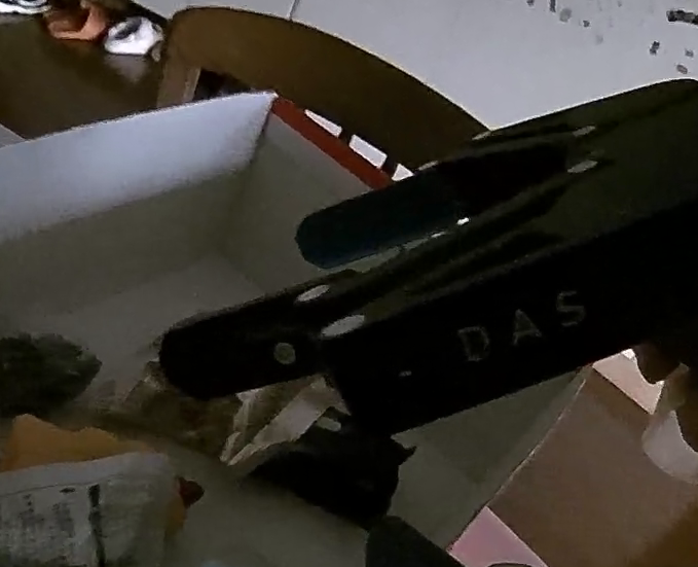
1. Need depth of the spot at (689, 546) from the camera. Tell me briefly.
Maybe 5.4 feet.
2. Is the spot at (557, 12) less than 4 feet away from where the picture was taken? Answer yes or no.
No.
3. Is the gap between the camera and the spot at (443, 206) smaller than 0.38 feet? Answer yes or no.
No.
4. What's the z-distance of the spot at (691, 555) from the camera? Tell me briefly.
Estimated at 5.3 feet.
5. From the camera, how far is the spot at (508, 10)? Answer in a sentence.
The camera is 5.7 feet from the spot at (508, 10).
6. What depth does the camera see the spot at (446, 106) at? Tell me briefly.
Around 2.3 feet.
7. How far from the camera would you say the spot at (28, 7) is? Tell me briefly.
Estimated at 7.6 feet.
